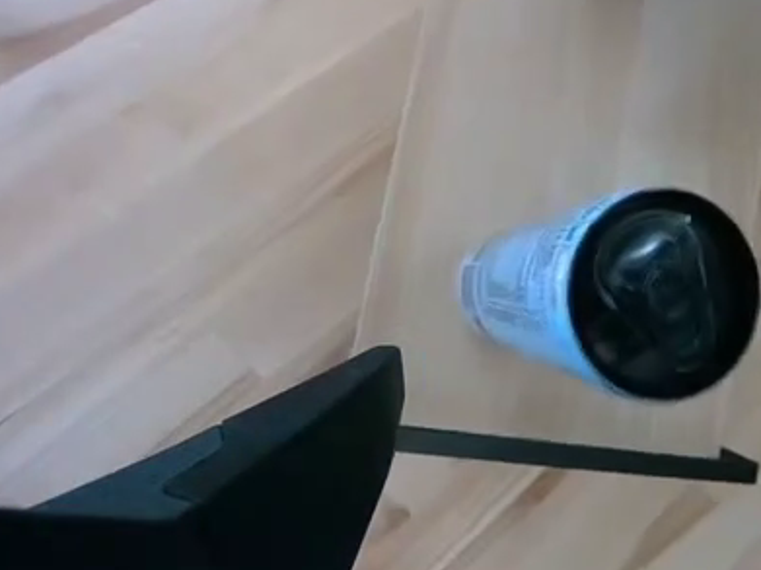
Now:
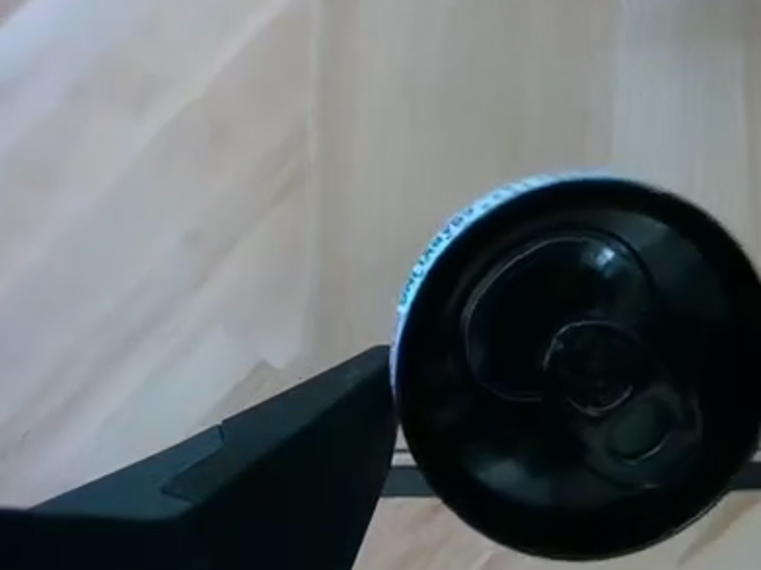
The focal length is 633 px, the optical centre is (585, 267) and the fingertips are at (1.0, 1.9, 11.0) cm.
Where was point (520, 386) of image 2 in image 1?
[625, 302]
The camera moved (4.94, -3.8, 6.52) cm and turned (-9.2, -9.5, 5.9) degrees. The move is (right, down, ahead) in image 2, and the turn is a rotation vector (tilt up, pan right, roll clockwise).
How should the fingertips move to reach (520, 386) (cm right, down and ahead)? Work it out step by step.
In image 1: (625, 302)
Lens distortion: small
Without the rotation = (625, 302) rotated by (9.2, 9.5, -5.9) degrees = (731, 190)
Shift in x = 731 - 520 = 211 px
Pixels from centre = 731 - 585 = 146 px
Depth = (focal length * move right - pixels from centre * move ahead) / shift = (633 * 4.94 - 146 * 6.52) / 211 = (3127.02 - 951.92) / 211 = 2175.1 / 211 = 10.3 cm
Right of the camera = (x - centre x) * depth / focal length = (520 - 585) * 10.3 / 633 = -1.1 cm
Down from the camera = (y - centre y) * depth / focal length = (386 - 267) * 10.3 / 633 = 1.9 cm
From the fingertips = (right, down, depth) - fingertips = (-1.1, 1.9, 10.3) - (1.0, 1.9, 11.0) = (-2.1, 0.0, -0.7) cm
Would closing now pinch that exact spot? maybe
